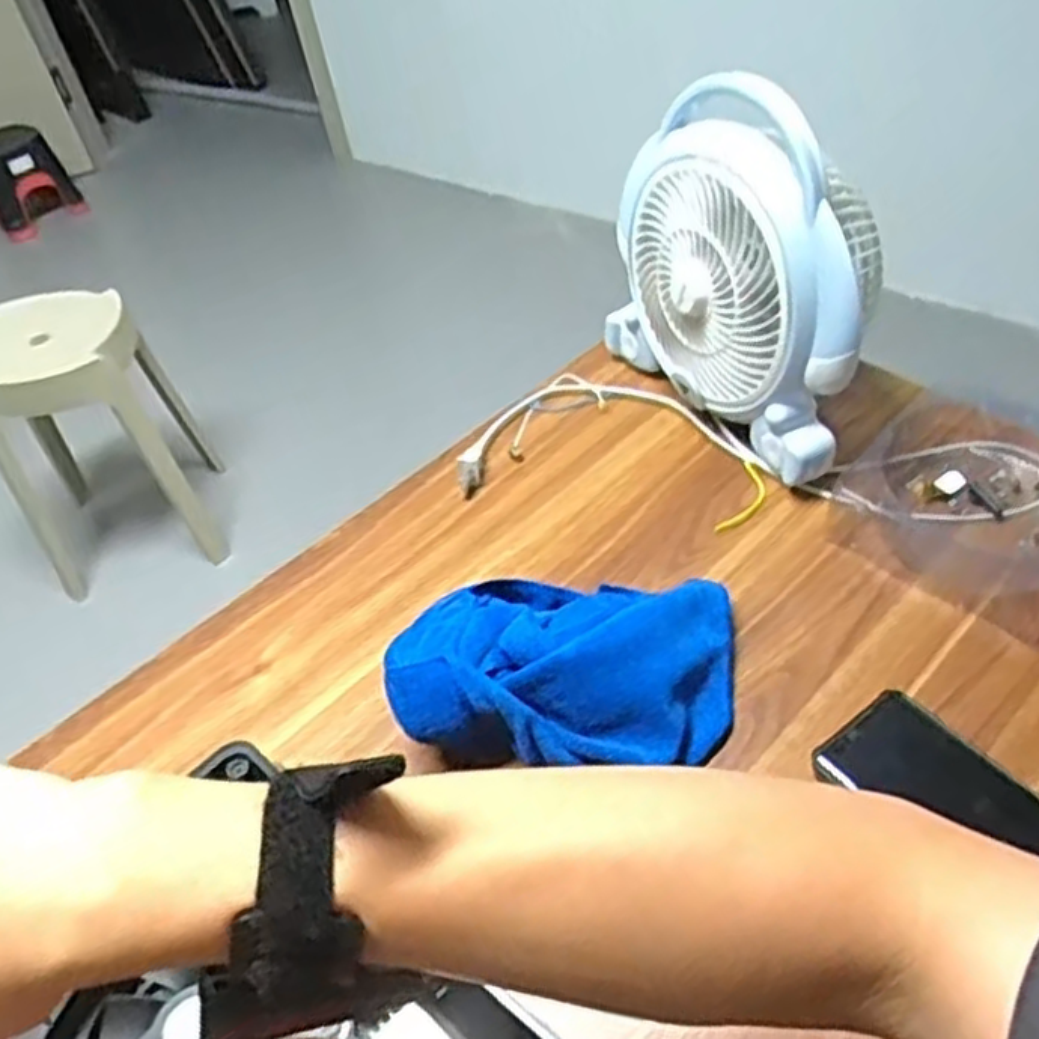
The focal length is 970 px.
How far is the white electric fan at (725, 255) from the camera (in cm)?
75.4
